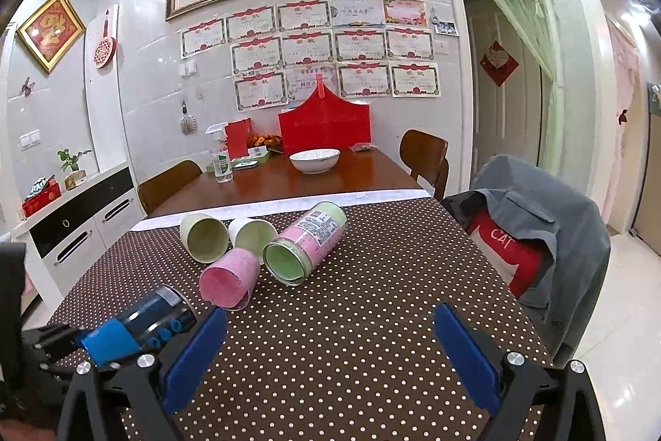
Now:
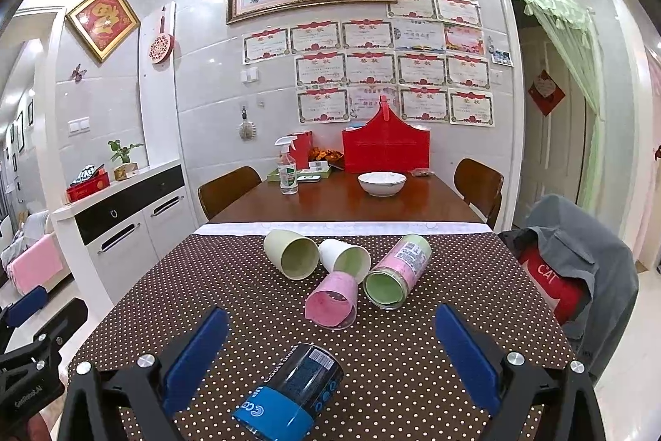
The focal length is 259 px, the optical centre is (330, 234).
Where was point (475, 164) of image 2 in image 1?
[420, 134]
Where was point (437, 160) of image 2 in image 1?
[381, 135]
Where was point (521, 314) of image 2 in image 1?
[459, 282]
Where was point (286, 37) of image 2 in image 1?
[223, 27]
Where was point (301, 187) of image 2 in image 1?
[238, 174]
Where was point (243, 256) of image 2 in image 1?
[167, 247]
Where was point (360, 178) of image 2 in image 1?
[292, 157]
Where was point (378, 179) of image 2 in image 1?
[311, 156]
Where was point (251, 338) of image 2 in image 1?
hidden
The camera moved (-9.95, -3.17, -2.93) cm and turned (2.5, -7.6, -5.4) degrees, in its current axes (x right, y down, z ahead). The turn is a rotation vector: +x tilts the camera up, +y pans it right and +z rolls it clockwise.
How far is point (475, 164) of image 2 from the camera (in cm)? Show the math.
In image 1: (420, 134)
Lens distortion: too large to triangulate
Depth by eye ≈ 102.6 cm
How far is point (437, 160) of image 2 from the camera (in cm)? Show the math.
In image 1: (381, 135)
Lens distortion: too large to triangulate
Depth by eye ≈ 131.8 cm
